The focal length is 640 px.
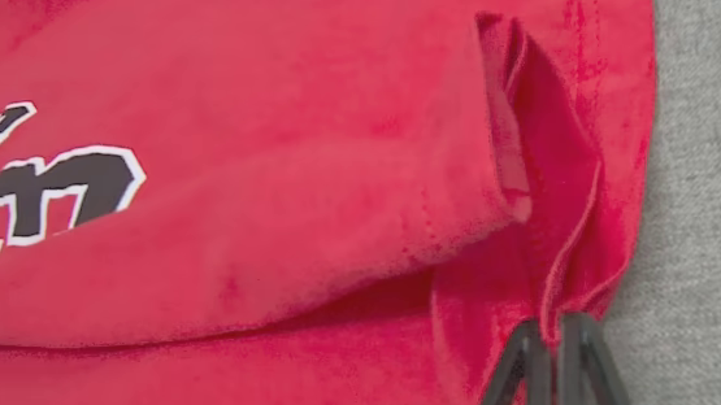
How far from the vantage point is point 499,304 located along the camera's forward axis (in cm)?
11.2

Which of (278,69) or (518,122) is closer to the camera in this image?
(518,122)

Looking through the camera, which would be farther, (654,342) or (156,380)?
(156,380)

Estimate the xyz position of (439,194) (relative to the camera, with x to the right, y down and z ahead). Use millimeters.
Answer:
(13, -2, 109)

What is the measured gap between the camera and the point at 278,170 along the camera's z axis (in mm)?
140

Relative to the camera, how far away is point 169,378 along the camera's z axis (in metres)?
0.150

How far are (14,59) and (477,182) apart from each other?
0.245 meters

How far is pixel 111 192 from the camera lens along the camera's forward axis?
197mm

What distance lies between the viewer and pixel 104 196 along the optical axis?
198mm

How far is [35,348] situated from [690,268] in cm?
15.7

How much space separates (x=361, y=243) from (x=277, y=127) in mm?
67

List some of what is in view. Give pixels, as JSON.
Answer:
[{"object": "jersey", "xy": [234, 151]}]

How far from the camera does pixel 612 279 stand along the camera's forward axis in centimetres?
10.2

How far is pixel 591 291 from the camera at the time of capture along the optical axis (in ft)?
0.339

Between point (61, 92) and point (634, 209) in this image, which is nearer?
point (634, 209)

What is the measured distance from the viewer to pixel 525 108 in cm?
11.9

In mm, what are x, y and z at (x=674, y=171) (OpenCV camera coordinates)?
(56, -7, 109)

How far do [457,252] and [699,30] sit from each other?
0.070 m
